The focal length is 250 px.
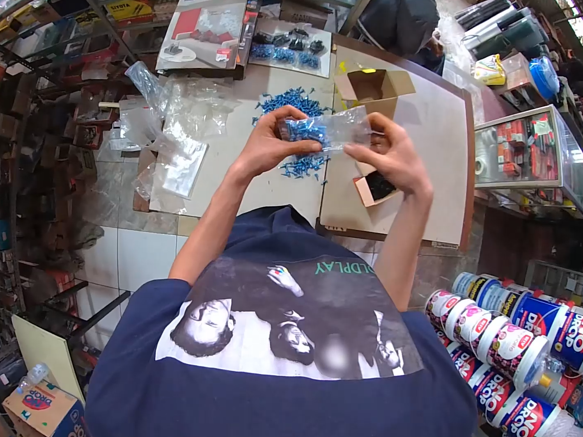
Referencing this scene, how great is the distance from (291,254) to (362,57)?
0.67m

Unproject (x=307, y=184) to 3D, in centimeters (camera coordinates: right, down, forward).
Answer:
(4.4, -9.5, 69.6)

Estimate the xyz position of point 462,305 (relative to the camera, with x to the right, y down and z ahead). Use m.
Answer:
(1.219, 0.597, 1.398)

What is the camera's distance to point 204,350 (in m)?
0.18

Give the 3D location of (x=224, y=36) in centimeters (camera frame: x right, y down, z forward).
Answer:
(-16.2, -48.4, 52.0)

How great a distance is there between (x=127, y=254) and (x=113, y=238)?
0.14 m

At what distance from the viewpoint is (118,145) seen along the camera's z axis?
1.16 meters

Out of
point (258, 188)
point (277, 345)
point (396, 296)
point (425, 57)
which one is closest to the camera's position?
point (277, 345)

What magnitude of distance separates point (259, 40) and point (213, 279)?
2.281 feet

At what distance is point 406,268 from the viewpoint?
349 mm

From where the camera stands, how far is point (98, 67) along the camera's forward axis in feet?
2.96

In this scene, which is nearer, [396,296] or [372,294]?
[372,294]

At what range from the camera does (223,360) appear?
0.582 feet

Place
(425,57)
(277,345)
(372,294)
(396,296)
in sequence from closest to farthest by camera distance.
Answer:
(277,345), (372,294), (396,296), (425,57)

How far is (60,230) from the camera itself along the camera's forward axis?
1111mm

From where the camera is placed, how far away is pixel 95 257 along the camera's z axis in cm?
129.7

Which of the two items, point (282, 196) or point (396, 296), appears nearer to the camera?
point (396, 296)

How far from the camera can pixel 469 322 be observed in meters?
1.25

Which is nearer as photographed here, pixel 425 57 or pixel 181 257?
pixel 181 257

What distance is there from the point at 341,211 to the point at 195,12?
2.382 feet

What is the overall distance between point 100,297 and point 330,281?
172.5 centimetres

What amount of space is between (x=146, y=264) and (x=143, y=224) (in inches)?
9.81

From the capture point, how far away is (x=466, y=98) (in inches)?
31.96
